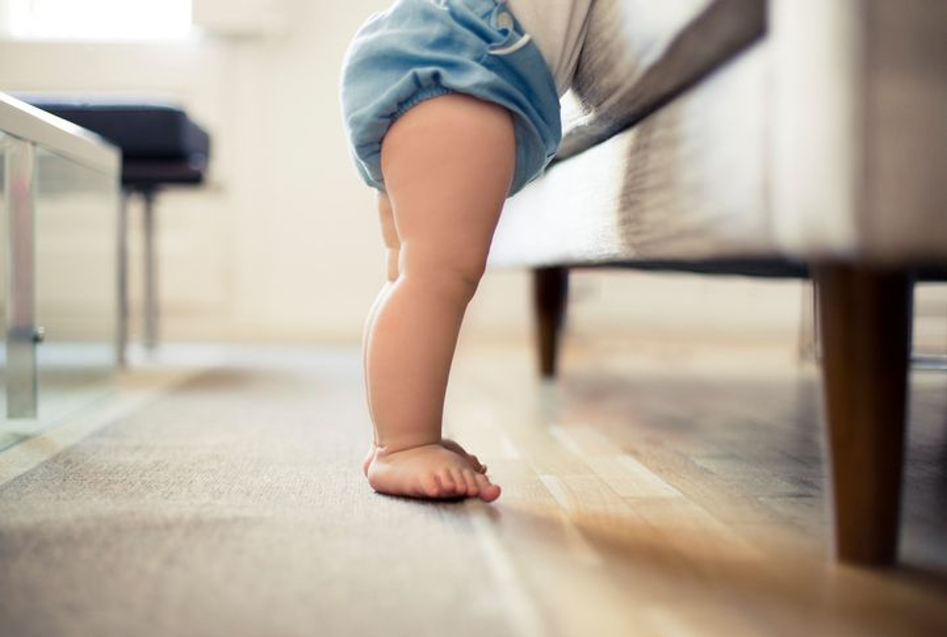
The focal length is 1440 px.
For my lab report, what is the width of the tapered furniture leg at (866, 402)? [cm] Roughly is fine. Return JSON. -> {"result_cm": 5}
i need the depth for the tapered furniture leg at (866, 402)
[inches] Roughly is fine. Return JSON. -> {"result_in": 36}
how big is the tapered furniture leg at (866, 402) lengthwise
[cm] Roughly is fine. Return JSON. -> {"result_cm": 19}
